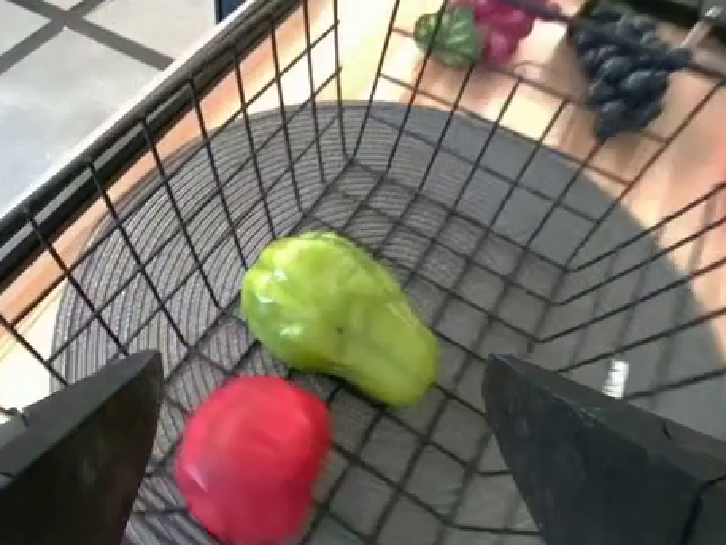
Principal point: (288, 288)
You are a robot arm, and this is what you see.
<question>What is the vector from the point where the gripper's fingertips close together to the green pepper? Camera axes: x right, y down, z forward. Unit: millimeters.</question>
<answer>(14, -5, 123)</answer>
